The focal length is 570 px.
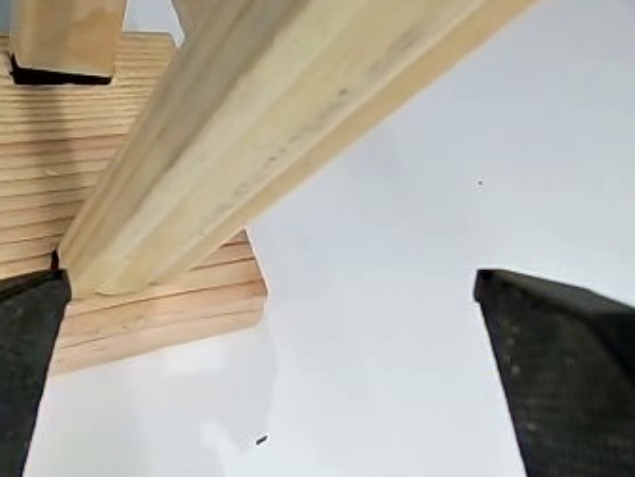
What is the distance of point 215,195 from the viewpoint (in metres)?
0.12

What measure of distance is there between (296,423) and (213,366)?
3.5 cm

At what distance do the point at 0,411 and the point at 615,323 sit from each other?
0.269 ft

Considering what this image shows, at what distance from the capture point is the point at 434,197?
28.6 centimetres

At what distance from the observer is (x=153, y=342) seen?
189mm

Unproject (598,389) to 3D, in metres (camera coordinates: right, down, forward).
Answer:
(0.033, 0.018, 0.069)

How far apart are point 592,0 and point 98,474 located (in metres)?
0.48

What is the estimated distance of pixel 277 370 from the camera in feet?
0.68

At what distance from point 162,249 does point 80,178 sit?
64 mm

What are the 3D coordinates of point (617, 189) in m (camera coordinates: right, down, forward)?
(0.173, -0.028, 0.343)

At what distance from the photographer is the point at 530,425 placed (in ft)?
0.28

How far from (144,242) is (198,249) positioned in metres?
0.02

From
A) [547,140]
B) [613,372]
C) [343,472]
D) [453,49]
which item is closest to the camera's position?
[613,372]

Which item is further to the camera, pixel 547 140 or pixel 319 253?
pixel 547 140

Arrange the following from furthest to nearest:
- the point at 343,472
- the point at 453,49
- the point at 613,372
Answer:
the point at 343,472 → the point at 453,49 → the point at 613,372

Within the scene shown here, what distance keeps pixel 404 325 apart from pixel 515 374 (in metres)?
0.15

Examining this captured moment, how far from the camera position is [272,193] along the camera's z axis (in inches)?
5.01

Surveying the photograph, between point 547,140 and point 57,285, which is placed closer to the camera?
point 57,285

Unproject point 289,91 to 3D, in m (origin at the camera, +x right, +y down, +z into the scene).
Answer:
(-0.005, -0.024, 0.093)

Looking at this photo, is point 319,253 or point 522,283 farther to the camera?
point 319,253

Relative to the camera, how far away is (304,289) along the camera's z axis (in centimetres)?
23.0

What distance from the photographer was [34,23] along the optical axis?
0.19 m

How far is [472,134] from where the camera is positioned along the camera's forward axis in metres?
0.32
